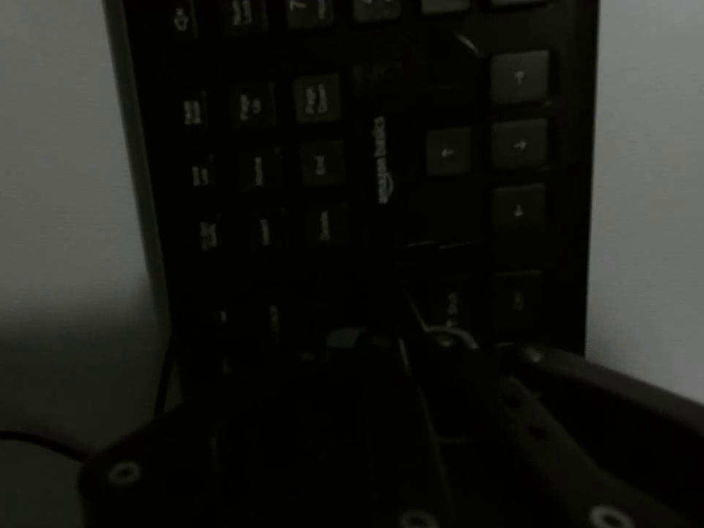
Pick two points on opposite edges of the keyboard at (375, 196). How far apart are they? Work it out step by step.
Actual size ~ 15.2 cm
Opposite edges: (137, 196), (589, 196)
Apparent size = 589 - 137 = 452 px
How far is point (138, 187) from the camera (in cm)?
19.9
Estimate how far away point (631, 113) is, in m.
0.168
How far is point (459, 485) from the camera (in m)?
0.085
